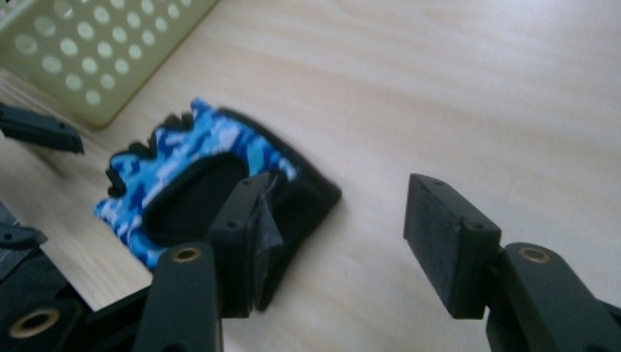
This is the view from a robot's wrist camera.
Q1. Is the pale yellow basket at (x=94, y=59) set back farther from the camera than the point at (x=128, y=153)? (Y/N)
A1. Y

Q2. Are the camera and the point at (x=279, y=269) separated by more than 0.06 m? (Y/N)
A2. Y

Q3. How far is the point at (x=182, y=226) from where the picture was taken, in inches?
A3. approx. 5.8 in

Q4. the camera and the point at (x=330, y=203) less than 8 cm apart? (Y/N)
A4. N

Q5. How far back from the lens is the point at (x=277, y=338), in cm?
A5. approx. 14.1 cm

